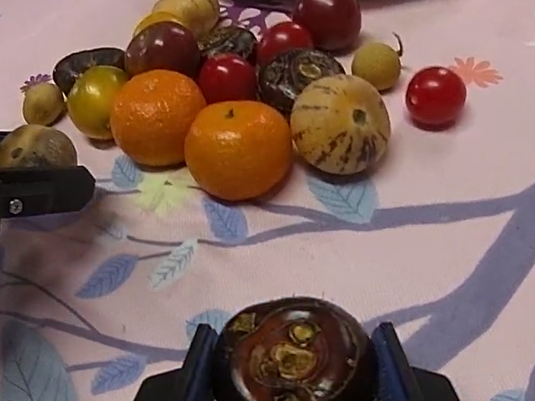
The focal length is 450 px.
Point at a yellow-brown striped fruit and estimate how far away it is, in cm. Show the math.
Pixel: (339, 115)
Edges: (330, 76), (350, 174)
Apparent size = √((350 - 330)² + (174 - 76)²) = 100 px
Physical size ≈ 4.1 cm
Depth = focal length × physical size / apparent size = 450 × 4.1 / 100 = 18.4 cm
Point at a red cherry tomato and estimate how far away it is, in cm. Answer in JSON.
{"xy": [437, 95], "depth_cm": 19.6}
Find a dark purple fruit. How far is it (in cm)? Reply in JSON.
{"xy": [294, 364], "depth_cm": 10.2}
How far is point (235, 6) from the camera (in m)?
0.304
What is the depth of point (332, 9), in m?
0.233
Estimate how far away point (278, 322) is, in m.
0.109
